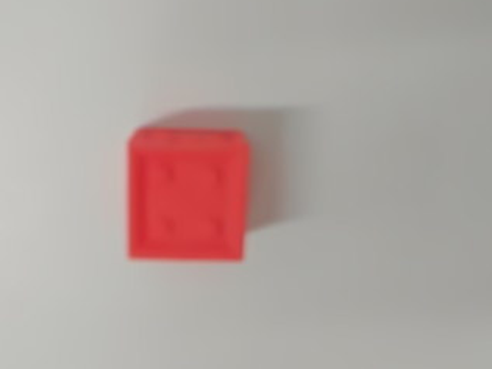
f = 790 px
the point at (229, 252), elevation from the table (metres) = 0.051
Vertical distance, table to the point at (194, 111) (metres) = 0.000
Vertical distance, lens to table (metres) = 0.404
